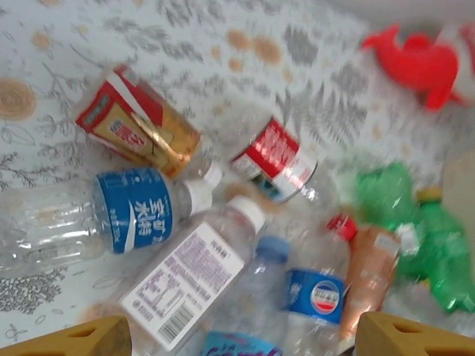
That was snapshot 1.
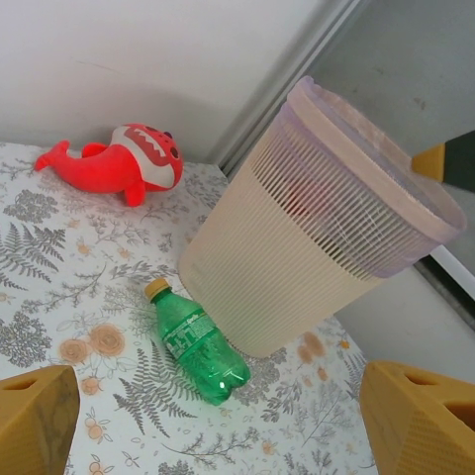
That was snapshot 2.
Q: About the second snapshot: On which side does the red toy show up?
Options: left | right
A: left
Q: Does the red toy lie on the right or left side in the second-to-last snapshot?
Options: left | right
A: right
